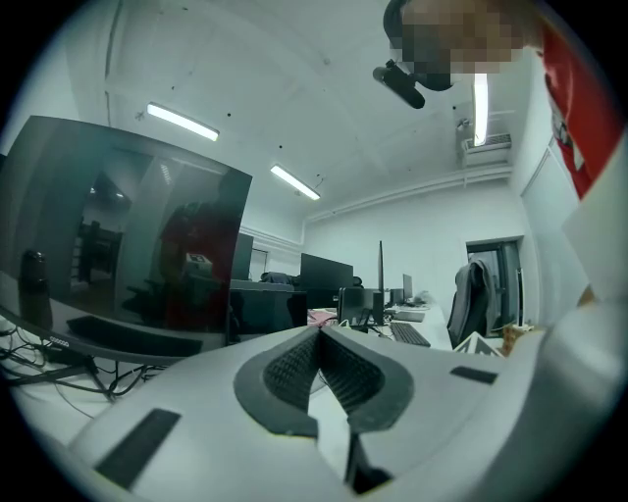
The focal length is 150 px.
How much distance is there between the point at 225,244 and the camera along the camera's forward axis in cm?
22.8

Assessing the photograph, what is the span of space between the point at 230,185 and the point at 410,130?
3002 millimetres

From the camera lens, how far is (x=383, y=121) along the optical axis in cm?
176.4

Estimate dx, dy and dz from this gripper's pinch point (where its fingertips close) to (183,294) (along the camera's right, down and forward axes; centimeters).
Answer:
(-20.6, 1.3, 6.6)

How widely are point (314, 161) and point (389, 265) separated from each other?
8.489 ft

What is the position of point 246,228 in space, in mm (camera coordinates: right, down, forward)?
(-1542, -496, 3155)

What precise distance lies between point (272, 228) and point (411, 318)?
134.31 inches

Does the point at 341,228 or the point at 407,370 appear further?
the point at 341,228

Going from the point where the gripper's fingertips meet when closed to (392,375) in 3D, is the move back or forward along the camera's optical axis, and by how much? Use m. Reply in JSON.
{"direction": "back", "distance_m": 0.065}

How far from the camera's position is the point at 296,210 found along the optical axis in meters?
4.24

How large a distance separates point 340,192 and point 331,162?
37.81 inches

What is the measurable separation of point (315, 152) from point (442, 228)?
280.3 cm

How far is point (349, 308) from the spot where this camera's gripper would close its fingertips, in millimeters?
881

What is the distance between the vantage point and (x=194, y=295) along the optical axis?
18.8cm

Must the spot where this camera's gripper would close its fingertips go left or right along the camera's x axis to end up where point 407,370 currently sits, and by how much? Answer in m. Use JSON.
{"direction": "right", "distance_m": 0.030}

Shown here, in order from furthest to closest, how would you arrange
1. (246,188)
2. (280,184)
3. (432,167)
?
(280,184) → (432,167) → (246,188)

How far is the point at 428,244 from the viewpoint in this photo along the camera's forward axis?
232.2 centimetres

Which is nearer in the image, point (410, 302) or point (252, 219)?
point (410, 302)

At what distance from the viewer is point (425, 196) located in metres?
2.49

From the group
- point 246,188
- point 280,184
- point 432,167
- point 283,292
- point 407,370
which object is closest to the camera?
point 407,370

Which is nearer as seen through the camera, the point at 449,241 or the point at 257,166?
the point at 449,241

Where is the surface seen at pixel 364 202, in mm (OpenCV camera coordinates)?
(1092, -1068, 3080)

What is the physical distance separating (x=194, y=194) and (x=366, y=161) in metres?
3.21

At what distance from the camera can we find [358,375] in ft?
0.21

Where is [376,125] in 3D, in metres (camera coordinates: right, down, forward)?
(0.987, -2.032, 1.854)

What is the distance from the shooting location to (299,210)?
4.28 metres

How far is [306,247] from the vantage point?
4.00 meters
